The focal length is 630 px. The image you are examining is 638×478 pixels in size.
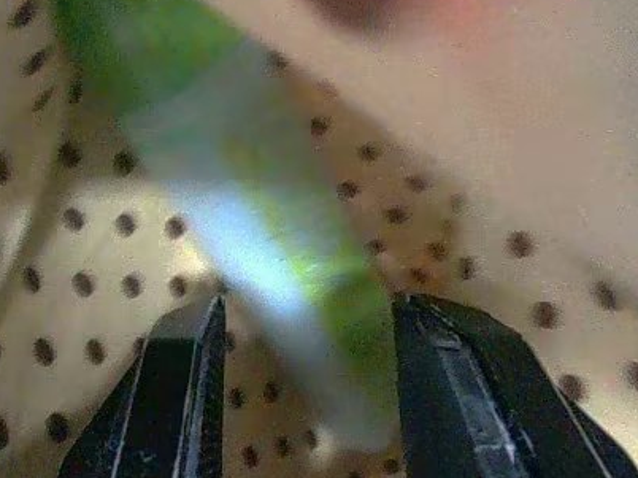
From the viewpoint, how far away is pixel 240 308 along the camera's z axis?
0.11 meters

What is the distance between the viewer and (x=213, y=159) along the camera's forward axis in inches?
4.18

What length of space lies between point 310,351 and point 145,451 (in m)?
0.05

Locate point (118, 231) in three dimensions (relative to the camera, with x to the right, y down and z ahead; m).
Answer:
(-0.034, -0.001, 0.102)

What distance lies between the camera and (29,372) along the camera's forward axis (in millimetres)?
95

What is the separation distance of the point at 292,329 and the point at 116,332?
30 mm

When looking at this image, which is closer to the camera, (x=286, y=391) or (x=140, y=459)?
(x=140, y=459)

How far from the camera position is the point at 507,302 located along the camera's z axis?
11.4 centimetres

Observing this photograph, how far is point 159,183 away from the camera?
10.5 centimetres

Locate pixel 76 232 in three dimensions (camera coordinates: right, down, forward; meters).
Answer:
(-0.040, -0.001, 0.099)

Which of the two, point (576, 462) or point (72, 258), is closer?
point (576, 462)

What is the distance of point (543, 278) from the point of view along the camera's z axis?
0.390 ft

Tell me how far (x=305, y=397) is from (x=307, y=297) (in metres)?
0.02

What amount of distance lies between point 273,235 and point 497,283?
4.2 cm

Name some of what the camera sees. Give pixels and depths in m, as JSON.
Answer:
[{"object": "green marker", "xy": [229, 192], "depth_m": 0.106}]

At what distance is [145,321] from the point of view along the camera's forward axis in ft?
0.34

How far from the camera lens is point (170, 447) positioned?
0.06 meters
